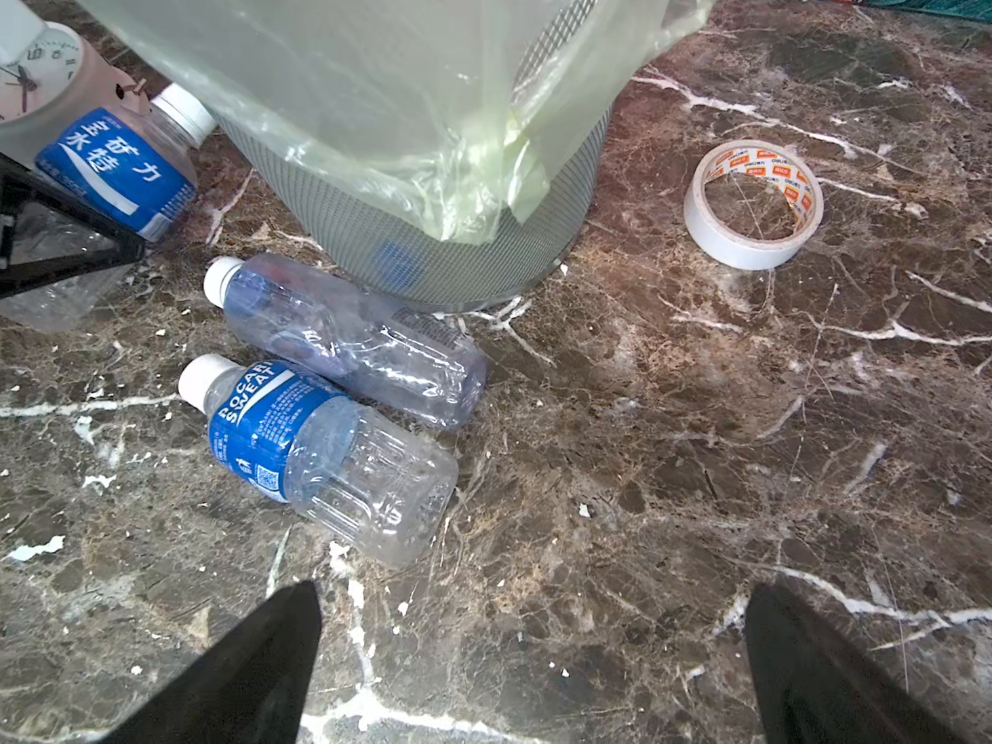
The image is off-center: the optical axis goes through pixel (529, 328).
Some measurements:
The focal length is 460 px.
- In the camera's frame, with x right, y down, z forward, what is the (x, y, z) position of the Pocari bottle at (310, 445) in centimetres?
= (-10.9, 4.5, 22.9)
- Please determine the vector pointing from the gripper's fingertips to the tape roll, with components in centimetres along the camera axes (x right, y down, z forward).
= (17.3, -18.9, 25.4)
